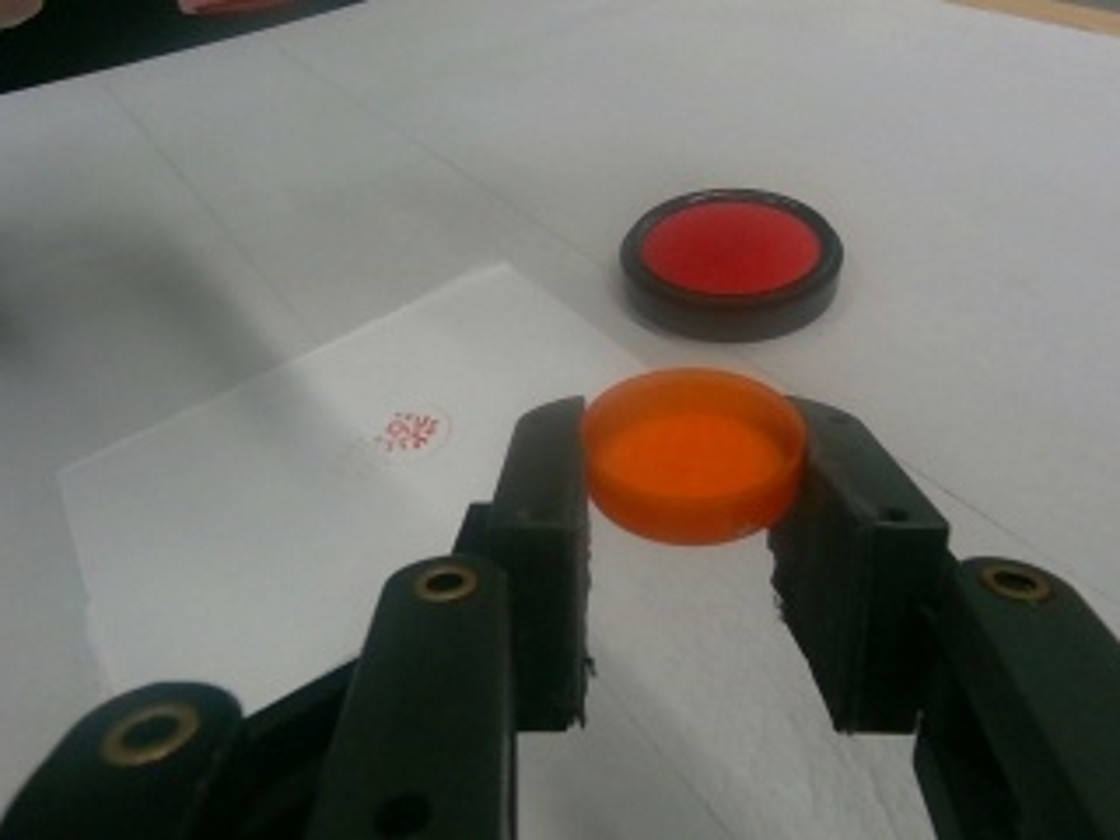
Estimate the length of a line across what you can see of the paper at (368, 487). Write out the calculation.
Physical span ≈ 14.9 cm
Opposite edges: (92, 620), (635, 360)
Apparent span = √((635 − 92)² + (620 − 360)²) = 602 px
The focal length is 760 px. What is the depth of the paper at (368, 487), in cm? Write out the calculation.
Distance from the camera = focal length × physical span / apparent span = 760 × 14.9 / 602 = 18.8 cm
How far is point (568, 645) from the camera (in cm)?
7.2
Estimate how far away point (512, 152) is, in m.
0.324
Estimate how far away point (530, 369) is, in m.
0.223
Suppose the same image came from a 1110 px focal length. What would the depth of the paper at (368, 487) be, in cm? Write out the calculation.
Distance from the camera = focal length × physical span / apparent span = 1110 × 14.9 / 602 = 27.5 cm
